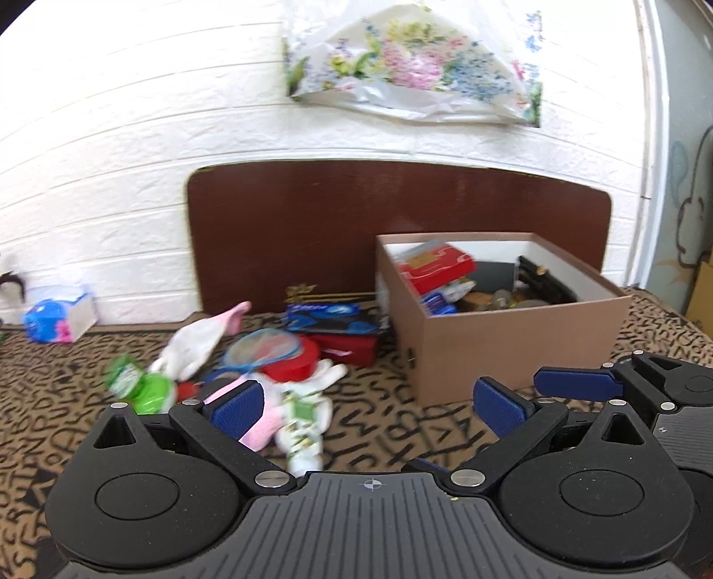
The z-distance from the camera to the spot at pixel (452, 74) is forty-four centimetres.
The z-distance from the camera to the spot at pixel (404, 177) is fifty-one centimetres.
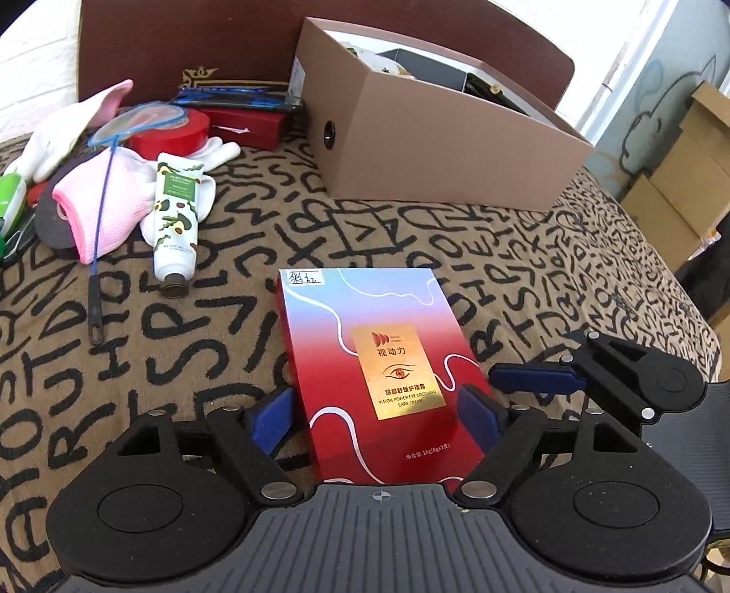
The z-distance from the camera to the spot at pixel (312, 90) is twenty-nine centimetres.
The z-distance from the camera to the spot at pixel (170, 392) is fourteen centimetres.
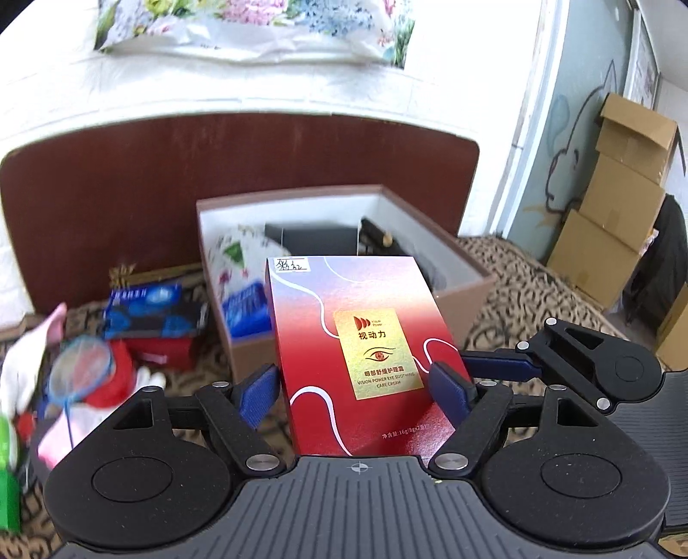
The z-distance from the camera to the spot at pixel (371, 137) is forty-eight centimetres.
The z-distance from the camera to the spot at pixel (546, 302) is fifty-seven centimetres.
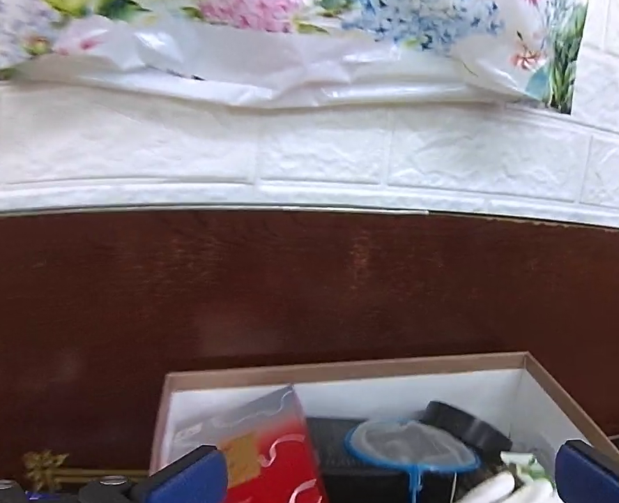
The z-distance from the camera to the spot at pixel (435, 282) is forty-one centimetres.
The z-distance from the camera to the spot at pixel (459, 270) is forty-one centimetres.
